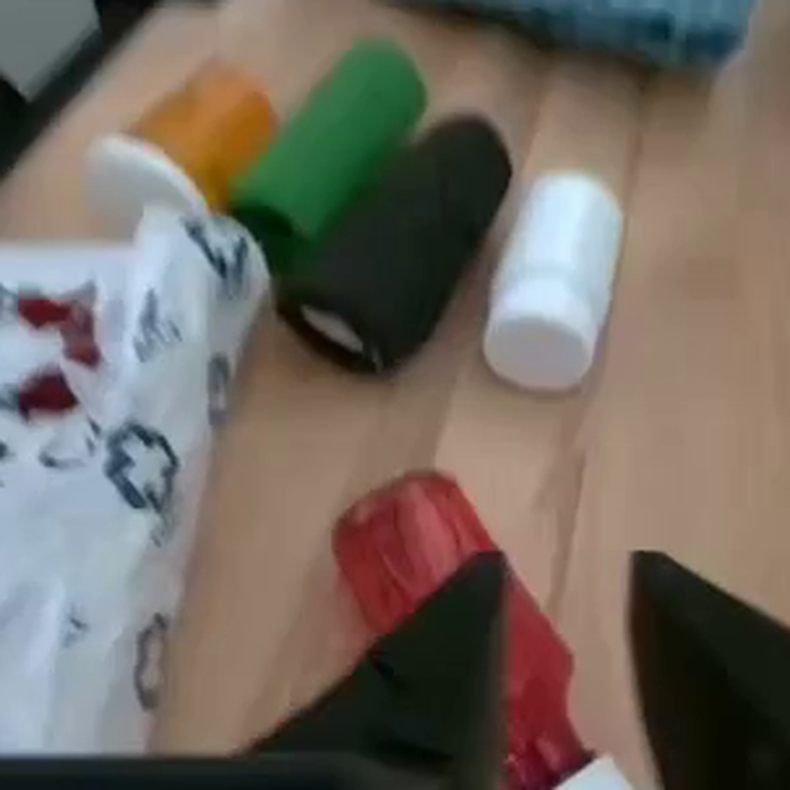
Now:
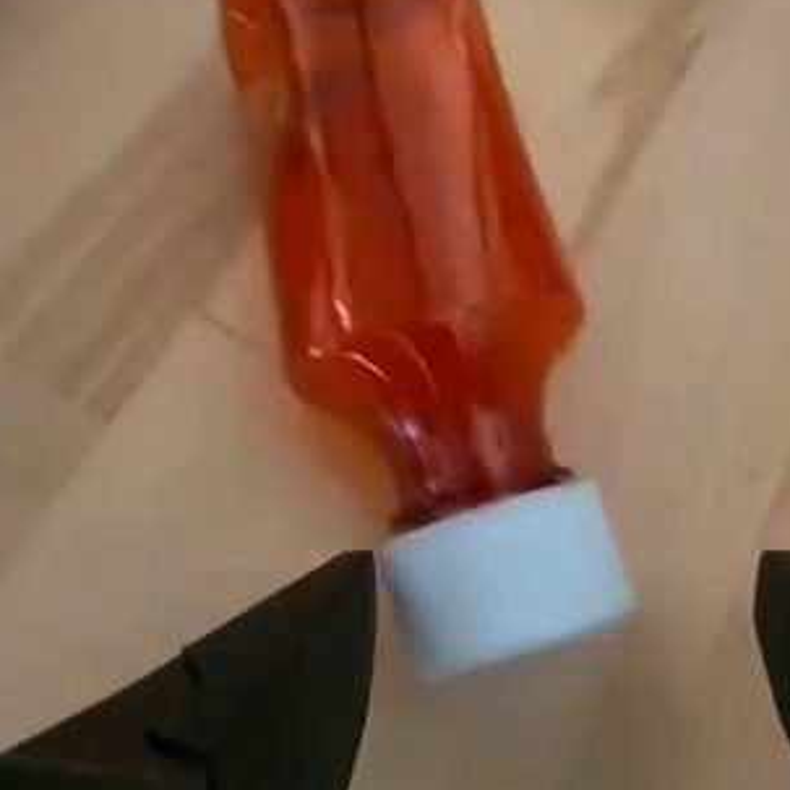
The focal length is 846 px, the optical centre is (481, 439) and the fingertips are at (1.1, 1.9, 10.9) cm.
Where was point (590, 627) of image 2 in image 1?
out of view
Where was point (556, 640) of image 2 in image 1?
out of view
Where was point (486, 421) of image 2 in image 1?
[549, 742]
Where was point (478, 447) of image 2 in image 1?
[542, 756]
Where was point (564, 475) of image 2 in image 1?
[592, 755]
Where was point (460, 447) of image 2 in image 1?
[533, 759]
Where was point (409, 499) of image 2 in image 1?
out of view
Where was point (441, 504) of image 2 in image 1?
out of view
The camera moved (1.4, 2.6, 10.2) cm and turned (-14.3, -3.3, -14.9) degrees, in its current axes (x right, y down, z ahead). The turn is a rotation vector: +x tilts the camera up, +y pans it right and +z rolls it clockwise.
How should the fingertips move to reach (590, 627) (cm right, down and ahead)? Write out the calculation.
Match in image 1: out of view, so can't triangulate
Depth by eye ≈ 10.0 cm
Right of the camera = (x - centre x) · depth / focal length = (590 - 481) · 10.0 / 846 = 1.3 cm
Down from the camera = (y - centre y) · depth / focal length = (627 - 439) · 10.0 / 846 = 2.2 cm
Offset = (right, down, depth) - fingertips = (1.3, 2.2, 10.0) - (1.1, 1.9, 10.9) = (0.2, 0.3, -0.9) cm
Between the fingers? yes
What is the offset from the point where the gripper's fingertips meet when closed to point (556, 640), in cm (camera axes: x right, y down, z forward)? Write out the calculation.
Match in image 1: out of view, so can't triangulate
Depth by eye ≈ 9.9 cm
Right of the camera = (x - centre x) · depth / focal length = (556 - 481) · 9.9 / 846 = 0.9 cm
Down from the camera = (y - centre y) · depth / focal length = (640 - 439) · 9.9 / 846 = 2.4 cm
Offset = (right, down, depth) - fingertips = (0.9, 2.4, 9.9) - (1.1, 1.9, 10.9) = (-0.2, 0.5, -1.0) cm
Between the fingers? yes
